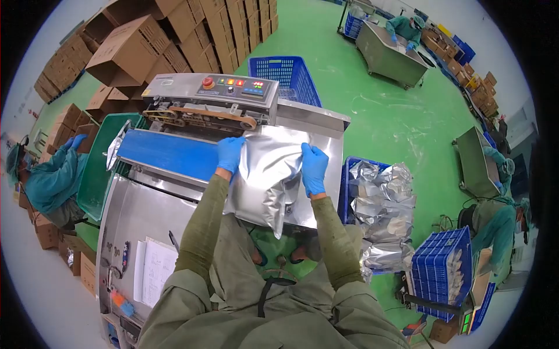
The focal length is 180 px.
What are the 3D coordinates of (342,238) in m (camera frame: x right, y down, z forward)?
(0.180, 0.140, 0.403)

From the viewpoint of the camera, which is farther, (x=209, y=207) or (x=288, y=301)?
(x=288, y=301)

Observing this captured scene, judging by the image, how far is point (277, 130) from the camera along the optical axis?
53.0cm

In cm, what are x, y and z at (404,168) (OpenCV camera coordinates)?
(76.5, -7.8, 79.9)

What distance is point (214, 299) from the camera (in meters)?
0.498

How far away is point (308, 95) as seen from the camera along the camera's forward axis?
1.108 meters

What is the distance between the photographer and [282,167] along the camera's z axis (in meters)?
0.475

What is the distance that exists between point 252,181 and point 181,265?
273 millimetres

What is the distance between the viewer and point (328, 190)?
1.480 m

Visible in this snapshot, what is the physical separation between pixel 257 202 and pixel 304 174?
142mm

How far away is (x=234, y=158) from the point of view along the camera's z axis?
47.5cm

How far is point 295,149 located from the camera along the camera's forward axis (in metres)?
0.495

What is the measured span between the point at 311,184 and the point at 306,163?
0.061m

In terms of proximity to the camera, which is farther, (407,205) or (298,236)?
(298,236)

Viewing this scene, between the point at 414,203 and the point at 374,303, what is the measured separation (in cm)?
70.8

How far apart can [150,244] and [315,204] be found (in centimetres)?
65.9

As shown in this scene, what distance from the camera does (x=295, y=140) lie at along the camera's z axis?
508mm

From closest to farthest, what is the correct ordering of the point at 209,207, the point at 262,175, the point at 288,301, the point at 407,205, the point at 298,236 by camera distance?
the point at 209,207, the point at 262,175, the point at 288,301, the point at 407,205, the point at 298,236

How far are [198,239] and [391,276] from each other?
1360 millimetres

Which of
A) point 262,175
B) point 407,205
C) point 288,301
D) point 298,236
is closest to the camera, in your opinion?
point 262,175

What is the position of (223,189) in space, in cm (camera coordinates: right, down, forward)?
(-11.7, 2.0, 44.1)

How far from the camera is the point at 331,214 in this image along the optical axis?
41.5 cm

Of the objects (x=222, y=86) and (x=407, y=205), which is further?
(x=407, y=205)
